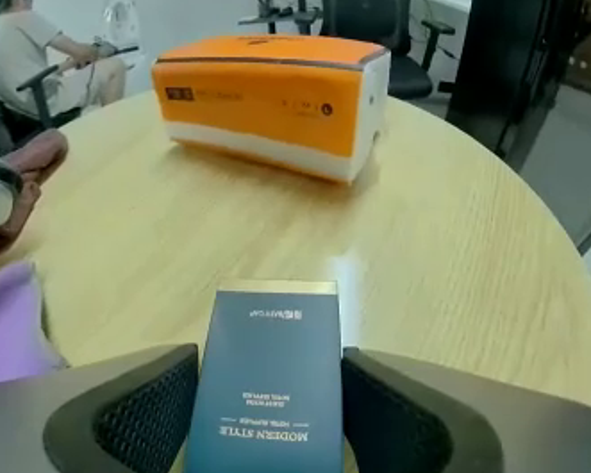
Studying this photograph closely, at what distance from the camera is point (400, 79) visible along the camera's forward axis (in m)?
1.30

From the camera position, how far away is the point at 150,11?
7.147 ft

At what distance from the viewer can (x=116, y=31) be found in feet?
7.17

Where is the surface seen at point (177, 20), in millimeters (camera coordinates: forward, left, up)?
(2273, 1247, 2393)

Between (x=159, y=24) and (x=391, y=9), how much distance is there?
253.2 centimetres

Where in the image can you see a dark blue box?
(270, 382)

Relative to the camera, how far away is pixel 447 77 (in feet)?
7.44

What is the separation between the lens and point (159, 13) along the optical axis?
2202mm

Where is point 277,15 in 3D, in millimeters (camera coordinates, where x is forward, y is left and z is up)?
(1746, 94, 1748)

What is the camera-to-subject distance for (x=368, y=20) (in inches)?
59.02

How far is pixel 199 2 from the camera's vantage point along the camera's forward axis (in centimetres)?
213.1

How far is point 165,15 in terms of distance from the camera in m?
2.22
